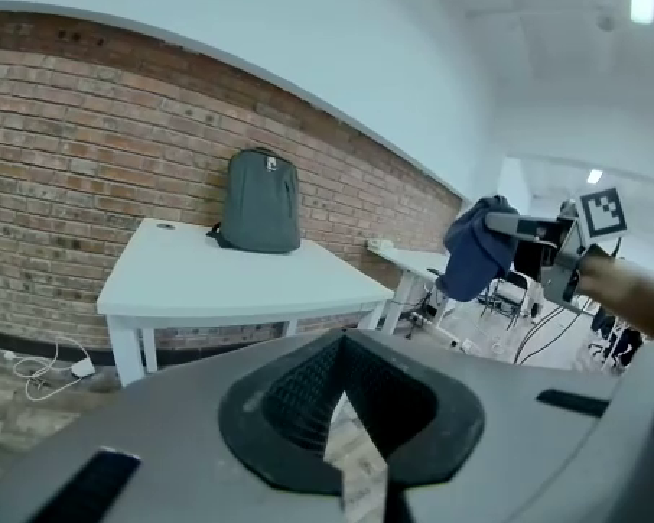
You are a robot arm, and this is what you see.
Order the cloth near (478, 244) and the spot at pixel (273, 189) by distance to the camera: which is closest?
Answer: The cloth near (478, 244) sits closer.
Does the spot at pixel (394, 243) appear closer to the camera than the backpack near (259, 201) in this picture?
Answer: no
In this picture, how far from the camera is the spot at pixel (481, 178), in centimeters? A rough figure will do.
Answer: The depth is 193 cm.
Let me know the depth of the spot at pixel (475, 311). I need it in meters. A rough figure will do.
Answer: Somewhere near 2.87 m.
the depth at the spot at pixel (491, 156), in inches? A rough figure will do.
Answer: 72 in from the camera.
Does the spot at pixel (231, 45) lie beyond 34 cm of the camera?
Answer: yes
